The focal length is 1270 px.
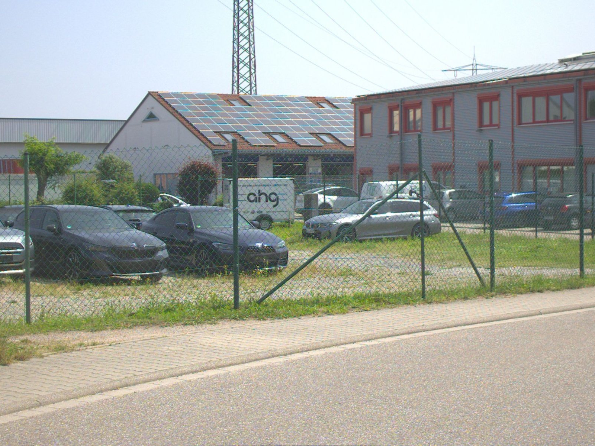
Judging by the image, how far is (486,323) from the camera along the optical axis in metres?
14.1

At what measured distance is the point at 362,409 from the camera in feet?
29.2

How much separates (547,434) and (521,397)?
4.81ft

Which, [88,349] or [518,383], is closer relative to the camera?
[518,383]

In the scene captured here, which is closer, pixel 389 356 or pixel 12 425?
pixel 12 425

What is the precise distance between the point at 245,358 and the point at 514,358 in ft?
8.07

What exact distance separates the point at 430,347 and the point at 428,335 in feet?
3.02

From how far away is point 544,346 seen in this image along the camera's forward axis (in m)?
12.5

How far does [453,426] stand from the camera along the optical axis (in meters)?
8.37

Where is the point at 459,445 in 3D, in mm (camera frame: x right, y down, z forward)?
(987, 1345, 7759)

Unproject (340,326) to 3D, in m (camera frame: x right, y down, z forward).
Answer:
(0.45, 1.08, 13.46)

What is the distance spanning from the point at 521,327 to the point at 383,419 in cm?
575

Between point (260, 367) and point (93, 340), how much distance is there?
213 cm

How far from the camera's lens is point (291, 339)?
486 inches

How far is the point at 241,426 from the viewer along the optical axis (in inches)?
327

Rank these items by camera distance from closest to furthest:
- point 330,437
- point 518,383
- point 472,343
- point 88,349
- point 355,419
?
point 330,437 < point 355,419 < point 518,383 < point 88,349 < point 472,343

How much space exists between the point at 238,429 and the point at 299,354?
11.1ft

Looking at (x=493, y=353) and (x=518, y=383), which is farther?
(x=493, y=353)

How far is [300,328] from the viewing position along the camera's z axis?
13.2m

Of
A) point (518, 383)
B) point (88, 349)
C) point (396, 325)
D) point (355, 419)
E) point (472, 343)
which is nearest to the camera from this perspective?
point (355, 419)

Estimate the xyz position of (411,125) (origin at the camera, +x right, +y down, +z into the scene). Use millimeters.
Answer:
(6062, -5158, 67415)

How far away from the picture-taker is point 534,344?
41.1 feet

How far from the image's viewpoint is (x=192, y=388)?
9.85m
